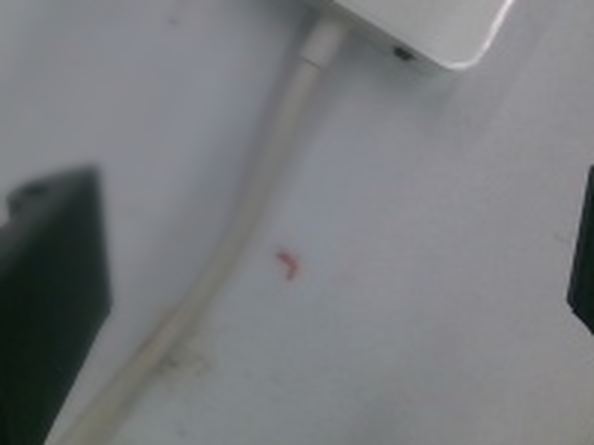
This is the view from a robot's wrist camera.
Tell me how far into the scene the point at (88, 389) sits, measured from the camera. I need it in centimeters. 23.5 cm
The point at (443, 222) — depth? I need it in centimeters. 23.4 cm
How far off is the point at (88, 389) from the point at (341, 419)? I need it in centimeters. 9.4 cm
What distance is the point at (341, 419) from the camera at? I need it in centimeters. 24.6 cm
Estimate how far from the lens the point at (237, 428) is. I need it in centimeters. 24.3 cm
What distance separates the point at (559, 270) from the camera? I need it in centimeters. 24.1 cm
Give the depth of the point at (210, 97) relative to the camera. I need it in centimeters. 21.8 cm
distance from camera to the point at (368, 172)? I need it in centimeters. 22.8 cm
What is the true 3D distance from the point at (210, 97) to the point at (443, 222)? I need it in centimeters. 9.3 cm
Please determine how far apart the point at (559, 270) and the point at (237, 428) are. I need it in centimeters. 13.3 cm
